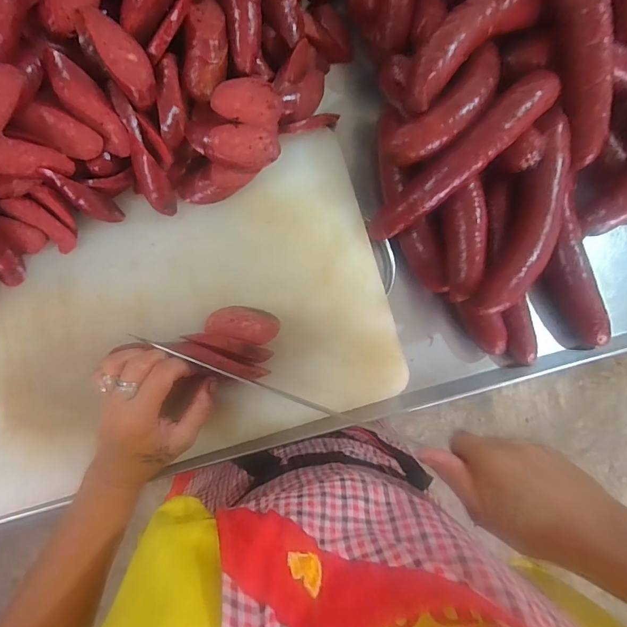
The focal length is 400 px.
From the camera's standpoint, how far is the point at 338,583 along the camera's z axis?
21.8 centimetres

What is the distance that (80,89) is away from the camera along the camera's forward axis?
309mm

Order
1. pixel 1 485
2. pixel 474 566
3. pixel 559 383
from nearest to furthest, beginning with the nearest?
pixel 474 566, pixel 1 485, pixel 559 383

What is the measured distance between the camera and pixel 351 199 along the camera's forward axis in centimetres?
41.9

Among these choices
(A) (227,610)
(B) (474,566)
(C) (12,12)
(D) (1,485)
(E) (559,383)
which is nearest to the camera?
(A) (227,610)

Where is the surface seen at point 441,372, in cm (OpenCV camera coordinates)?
(13.6, 6.3, 45.1)

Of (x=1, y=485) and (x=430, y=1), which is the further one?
(x=430, y=1)

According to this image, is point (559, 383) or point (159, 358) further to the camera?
point (559, 383)

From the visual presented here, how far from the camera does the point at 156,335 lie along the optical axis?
36.8cm

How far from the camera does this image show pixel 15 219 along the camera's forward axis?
1.111 ft

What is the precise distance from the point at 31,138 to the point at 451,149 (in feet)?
1.20

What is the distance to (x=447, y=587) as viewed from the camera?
0.20 metres

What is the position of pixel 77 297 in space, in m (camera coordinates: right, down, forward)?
(-0.232, -0.016, 0.365)

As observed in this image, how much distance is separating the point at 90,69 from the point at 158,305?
0.694ft

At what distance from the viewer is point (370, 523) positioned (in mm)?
264

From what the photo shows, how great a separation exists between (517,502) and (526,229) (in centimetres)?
26.0

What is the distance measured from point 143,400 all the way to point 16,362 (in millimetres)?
159

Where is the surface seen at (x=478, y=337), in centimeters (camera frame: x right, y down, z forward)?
(17.2, 2.5, 44.7)

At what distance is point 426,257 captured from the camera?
0.43 metres

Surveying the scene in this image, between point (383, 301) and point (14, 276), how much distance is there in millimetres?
365

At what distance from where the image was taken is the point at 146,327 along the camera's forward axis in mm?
368

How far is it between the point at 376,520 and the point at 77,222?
14.25 inches
